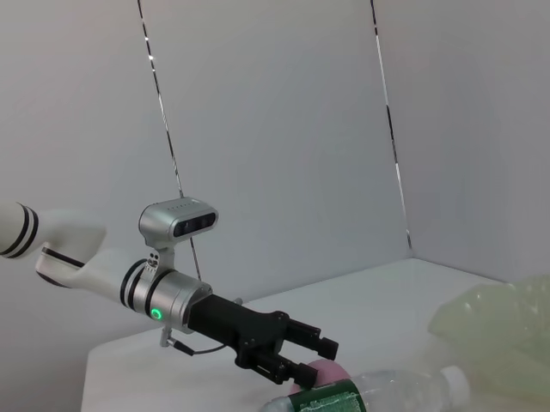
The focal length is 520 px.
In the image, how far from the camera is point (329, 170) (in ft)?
3.096

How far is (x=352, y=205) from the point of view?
0.963m

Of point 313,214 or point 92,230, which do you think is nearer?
point 92,230

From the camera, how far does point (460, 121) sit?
0.781m

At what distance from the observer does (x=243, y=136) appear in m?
0.895

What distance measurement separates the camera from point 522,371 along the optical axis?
0.436 m

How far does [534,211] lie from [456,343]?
0.267 metres

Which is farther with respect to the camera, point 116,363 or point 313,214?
point 313,214

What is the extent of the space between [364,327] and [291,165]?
340 mm

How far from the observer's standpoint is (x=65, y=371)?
0.854 metres

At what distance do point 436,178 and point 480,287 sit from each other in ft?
0.991

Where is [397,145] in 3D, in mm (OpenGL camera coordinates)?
(215, 114, -962)

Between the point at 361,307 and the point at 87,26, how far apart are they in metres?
0.601

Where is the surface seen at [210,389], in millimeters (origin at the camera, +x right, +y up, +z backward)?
(-80, -209, -599)

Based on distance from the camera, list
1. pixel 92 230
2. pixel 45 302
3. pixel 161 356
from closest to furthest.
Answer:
pixel 92 230 < pixel 161 356 < pixel 45 302

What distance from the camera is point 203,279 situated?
0.902m

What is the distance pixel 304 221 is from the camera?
0.941 metres
